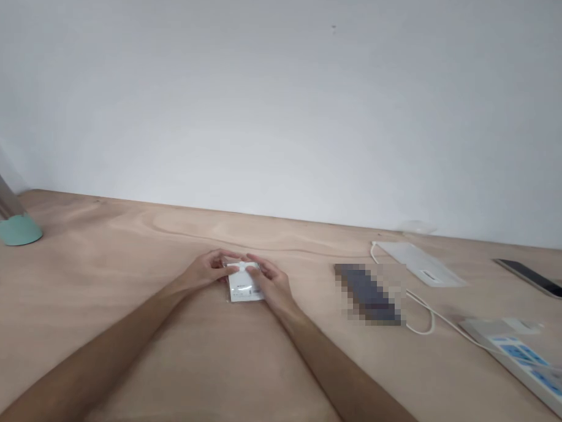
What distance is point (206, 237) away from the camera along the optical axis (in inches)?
19.12

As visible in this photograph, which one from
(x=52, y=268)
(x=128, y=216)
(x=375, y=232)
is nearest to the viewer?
(x=52, y=268)

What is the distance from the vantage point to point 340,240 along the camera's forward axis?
70.3 centimetres

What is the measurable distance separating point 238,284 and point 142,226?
0.325m

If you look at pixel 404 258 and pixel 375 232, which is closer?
pixel 404 258

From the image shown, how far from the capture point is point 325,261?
1.878 ft

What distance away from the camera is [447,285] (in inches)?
25.66

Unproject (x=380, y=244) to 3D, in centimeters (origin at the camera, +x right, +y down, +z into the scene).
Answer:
(30.9, 14.7, 75.7)

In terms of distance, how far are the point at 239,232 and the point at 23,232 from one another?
0.489 metres

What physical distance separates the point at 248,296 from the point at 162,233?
0.961 feet

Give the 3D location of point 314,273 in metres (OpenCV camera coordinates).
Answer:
(0.076, 0.205, 0.517)

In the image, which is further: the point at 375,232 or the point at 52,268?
the point at 375,232

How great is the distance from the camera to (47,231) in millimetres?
325

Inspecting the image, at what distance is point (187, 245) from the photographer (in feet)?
1.437

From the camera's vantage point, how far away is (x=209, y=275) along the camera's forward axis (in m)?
0.328

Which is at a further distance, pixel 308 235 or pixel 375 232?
pixel 375 232

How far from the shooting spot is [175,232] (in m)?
0.461

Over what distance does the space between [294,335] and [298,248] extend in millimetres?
289

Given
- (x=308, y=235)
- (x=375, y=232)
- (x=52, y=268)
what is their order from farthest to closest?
(x=375, y=232) > (x=308, y=235) > (x=52, y=268)

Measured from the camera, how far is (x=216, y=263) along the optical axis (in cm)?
38.7

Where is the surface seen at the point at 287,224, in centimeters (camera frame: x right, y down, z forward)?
(1.7, 6.0, 69.5)

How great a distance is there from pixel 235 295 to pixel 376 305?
0.347m

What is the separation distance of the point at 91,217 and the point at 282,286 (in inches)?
21.34
